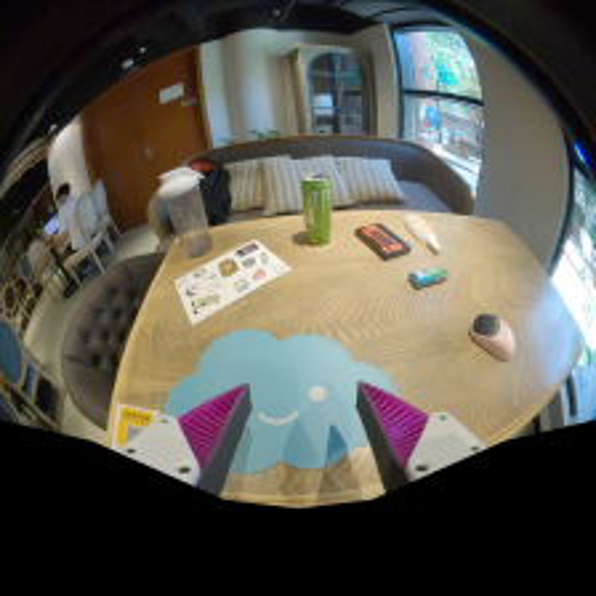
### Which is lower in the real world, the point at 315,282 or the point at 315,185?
point at 315,282

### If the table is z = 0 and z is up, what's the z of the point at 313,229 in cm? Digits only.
3.9

